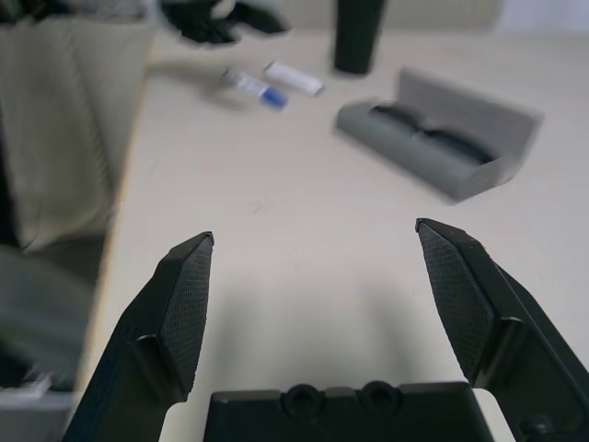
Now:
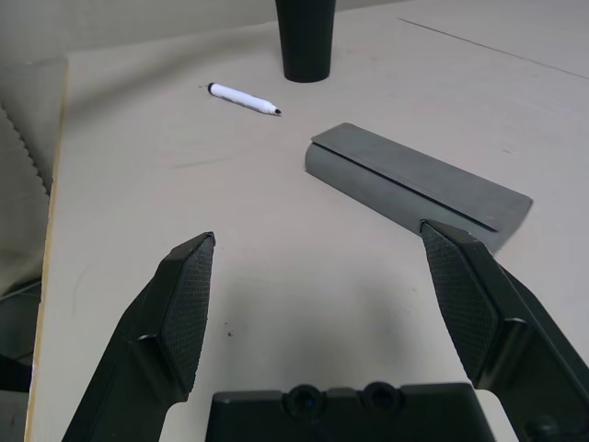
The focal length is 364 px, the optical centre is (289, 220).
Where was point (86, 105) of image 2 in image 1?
[167, 66]
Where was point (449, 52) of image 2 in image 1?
[482, 67]
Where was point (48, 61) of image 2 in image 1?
[128, 38]
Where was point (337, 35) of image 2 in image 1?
[384, 42]
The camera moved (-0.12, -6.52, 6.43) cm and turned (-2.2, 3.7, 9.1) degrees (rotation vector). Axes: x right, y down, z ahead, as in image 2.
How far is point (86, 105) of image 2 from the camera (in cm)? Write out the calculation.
In image 1: (167, 66)
Lens distortion: small
Corrected for the turn = (167, 66) rotated by (2.2, -3.7, -9.1) degrees = (113, 69)
Parallax in y = 69 - 105 = -36 px
Pixels from centre = 69 - 220 = -151 px
Depth = (focal length * move down - pixels from centre * move ahead) / parallax = (364 * (-6.52) - (-151) * 6.43) / (-36) = (-2373.28 - (-970.93)) / (-36) = -1402.35 / (-36) = 39.0 cm
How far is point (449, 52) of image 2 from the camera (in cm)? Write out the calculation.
In image 1: (482, 67)
Lens distortion: small
Corrected for the turn = (482, 67) rotated by (2.2, -3.7, -9.1) degrees = (429, 28)
Parallax in y = 28 - 52 = -24 px
Pixels from centre = 28 - 220 = -192 px
Depth = (focal length * move down - pixels from centre * move ahead) / parallax = (364 * (-6.52) - (-192) * 6.43) / (-24) = (-2373.28 - (-1234.56)) / (-24) = -1138.72 / (-24) = 47.4 cm
